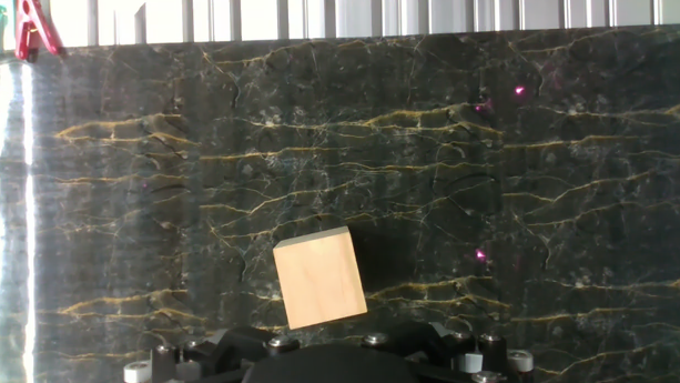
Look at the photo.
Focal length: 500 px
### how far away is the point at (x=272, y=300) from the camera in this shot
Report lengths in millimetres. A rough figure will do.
I'd say 418 mm.

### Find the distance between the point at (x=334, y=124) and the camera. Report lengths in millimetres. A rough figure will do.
It's 418 mm away.

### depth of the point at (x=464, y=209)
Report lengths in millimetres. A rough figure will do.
The depth is 420 mm.

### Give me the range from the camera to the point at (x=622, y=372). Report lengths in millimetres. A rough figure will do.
Somewhere near 423 mm.

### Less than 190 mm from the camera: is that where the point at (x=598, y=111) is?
No

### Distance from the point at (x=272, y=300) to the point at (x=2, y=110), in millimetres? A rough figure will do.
They're about 271 mm apart.

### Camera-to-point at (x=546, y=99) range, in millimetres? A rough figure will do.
Roughly 420 mm.

